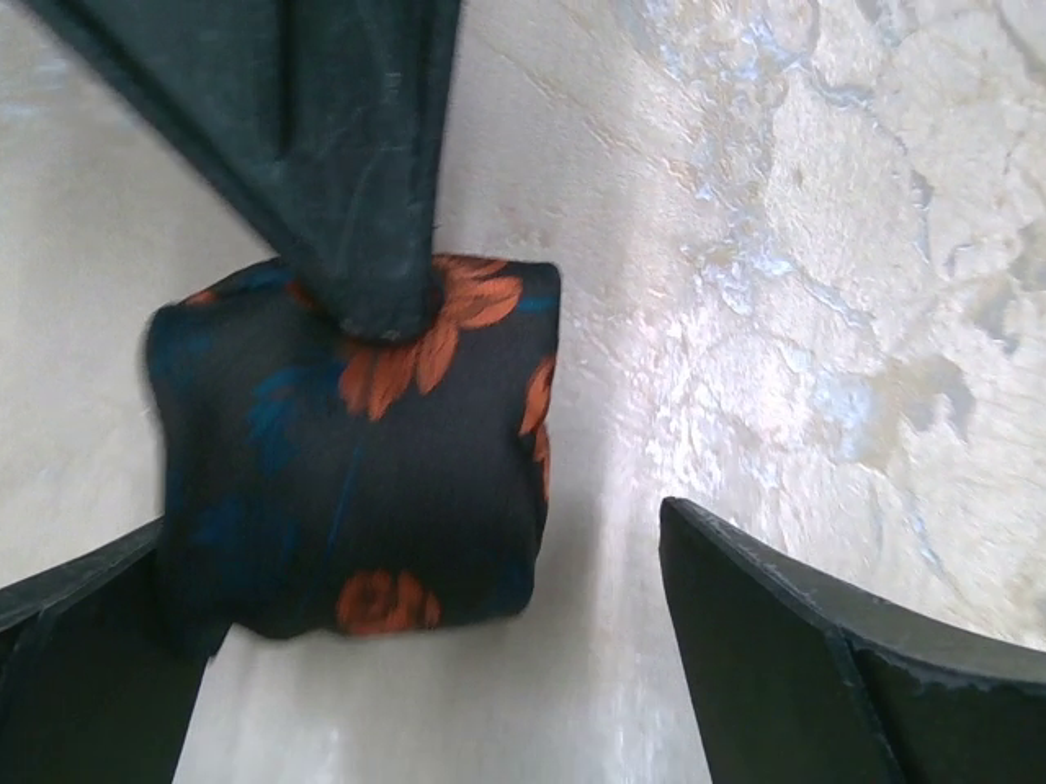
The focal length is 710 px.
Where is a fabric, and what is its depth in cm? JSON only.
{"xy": [357, 481], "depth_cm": 11.0}
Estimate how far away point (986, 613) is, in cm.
18.5
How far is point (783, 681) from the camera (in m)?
0.089
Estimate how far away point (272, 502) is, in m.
0.109
